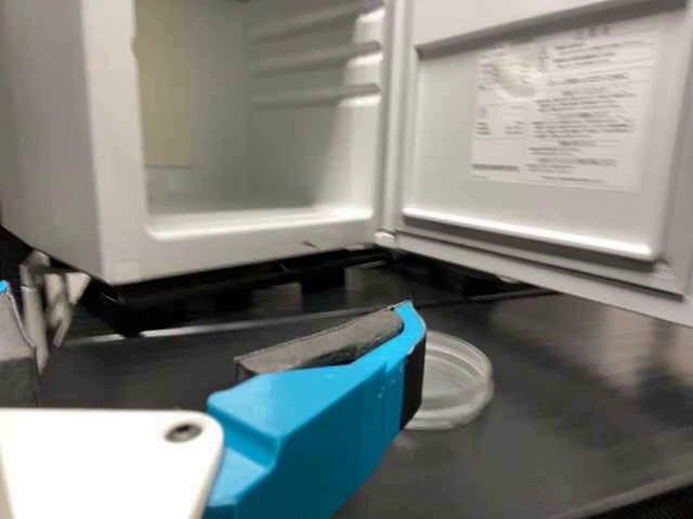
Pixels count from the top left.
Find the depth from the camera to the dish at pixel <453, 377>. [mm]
approx. 314 mm
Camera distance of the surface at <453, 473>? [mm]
approx. 230 mm
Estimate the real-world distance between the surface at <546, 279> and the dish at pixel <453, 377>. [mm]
approx. 142 mm
